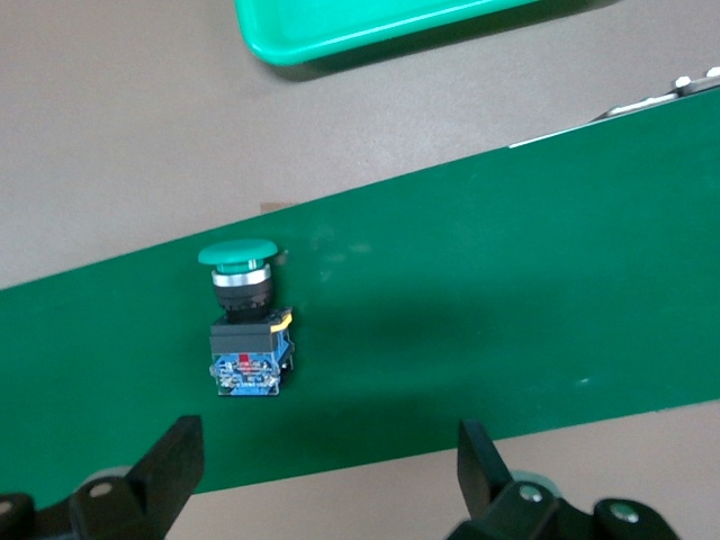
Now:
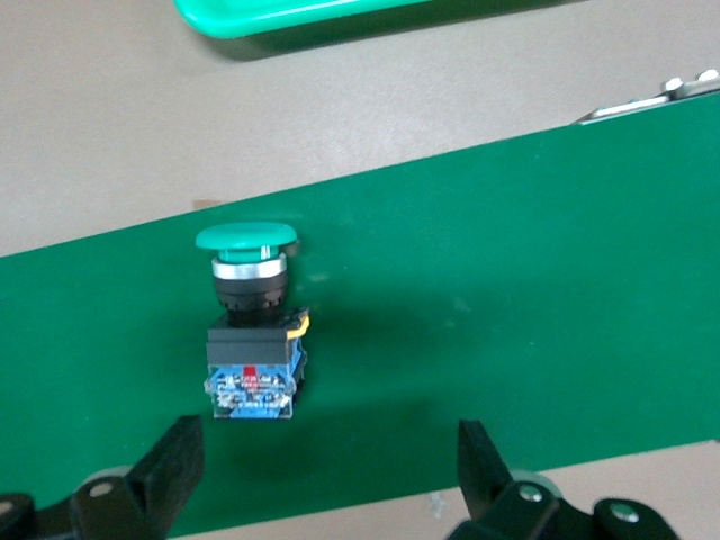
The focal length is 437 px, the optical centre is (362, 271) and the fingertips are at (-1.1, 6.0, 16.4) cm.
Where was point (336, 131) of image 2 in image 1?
[382, 137]
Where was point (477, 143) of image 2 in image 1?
[506, 143]
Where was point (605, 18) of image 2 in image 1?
[624, 21]
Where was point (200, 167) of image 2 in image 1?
[266, 174]
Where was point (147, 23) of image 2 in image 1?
[221, 54]
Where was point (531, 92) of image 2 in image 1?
[556, 93]
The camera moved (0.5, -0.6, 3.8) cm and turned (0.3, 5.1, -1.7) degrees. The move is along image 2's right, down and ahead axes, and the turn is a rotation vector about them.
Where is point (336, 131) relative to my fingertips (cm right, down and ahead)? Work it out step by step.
Match in image 1: (382, 137)
Lens distortion: small
With the camera's turn undone = (382, 137) rotated by (-0.3, -5.1, 1.7) degrees = (347, 140)
Shift in x = 347 - 336 = 11 px
Pixels from centre = 347 - 362 = -15 px
Depth = (focal length · move right - pixels from centre · move ahead) / shift = (437 · 0.5 - (-15) · 3.8) / 11 = (218.5 - (-57)) / 11 = 275.5 / 11 = 25.0 cm
Right of the camera = (x - centre x) · depth / focal length = (336 - 362) · 25.0 / 437 = -1.5 cm
Down from the camera = (y - centre y) · depth / focal length = (131 - 271) · 25.0 / 437 = -8.0 cm
Offset = (right, down, depth) - fingertips = (-1.5, -8.0, 25.0) - (-1.1, 6.0, 16.4) = (-0.4, -14.0, 8.6) cm
Between the fingers? no
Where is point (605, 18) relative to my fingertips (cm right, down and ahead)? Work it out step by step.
Match in image 1: (624, 21)
Lens distortion: small
With the camera's turn undone = (624, 21) rotated by (-0.3, -5.1, 1.7) degrees = (580, 43)
Shift in x = 580 - 605 = -25 px
Pixels from centre = 580 - 362 = 218 px
Depth = (focal length · move right - pixels from centre · move ahead) / shift = (437 · 0.5 - 218 · 3.8) / (-25) = (218.5 - 828.4) / (-25) = -609.9 / (-25) = 24.4 cm
Right of the camera ≈ 13.7 cm
Down from the camera ≈ -14.3 cm
Offset = (right, down, depth) - fingertips = (13.7, -14.3, 24.4) - (-1.1, 6.0, 16.4) = (14.8, -20.3, 8.0) cm
Between the fingers? no
